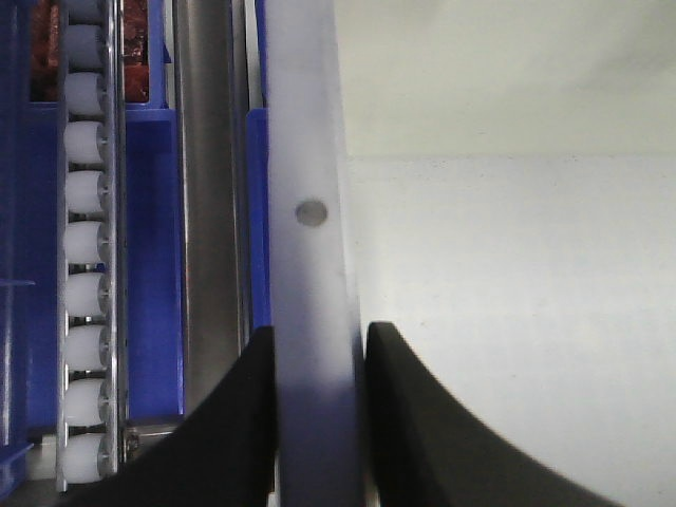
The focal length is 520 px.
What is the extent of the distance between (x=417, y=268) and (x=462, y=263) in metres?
0.026

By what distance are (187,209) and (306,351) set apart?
0.256 m

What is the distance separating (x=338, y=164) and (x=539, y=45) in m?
0.161

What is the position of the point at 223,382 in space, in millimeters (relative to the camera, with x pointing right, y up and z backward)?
(-18, -28, -95)

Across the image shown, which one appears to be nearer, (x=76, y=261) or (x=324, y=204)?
(x=324, y=204)

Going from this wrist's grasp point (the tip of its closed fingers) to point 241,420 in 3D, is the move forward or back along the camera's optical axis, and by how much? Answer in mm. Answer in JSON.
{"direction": "back", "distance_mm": 40}

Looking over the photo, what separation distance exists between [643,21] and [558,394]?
19.4cm

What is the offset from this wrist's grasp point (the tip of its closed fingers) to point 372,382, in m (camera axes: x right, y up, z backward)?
(0.009, 0.000, 0.017)

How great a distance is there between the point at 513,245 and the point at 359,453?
24.1 centimetres

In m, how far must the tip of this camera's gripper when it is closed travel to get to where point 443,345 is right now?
0.194

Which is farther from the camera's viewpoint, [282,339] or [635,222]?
[635,222]

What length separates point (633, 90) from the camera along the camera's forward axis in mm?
273

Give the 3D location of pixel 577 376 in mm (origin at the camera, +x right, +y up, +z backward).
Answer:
(140, -82, -296)

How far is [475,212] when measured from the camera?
0.309 m

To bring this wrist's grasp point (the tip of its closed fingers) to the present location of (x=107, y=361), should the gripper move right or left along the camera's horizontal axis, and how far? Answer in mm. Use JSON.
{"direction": "left", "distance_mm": 133}

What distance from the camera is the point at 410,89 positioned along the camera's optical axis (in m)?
0.251

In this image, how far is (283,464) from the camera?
3.69 inches

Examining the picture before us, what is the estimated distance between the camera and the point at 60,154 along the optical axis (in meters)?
0.350

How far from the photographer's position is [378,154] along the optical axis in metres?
0.310

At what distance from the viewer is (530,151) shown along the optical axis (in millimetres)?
322

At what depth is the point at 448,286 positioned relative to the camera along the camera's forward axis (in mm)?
310

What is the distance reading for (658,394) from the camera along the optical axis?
29.7cm

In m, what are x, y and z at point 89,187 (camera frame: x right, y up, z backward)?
(-0.160, 0.028, -0.358)

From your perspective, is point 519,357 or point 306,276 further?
point 519,357

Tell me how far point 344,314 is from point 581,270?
272 millimetres
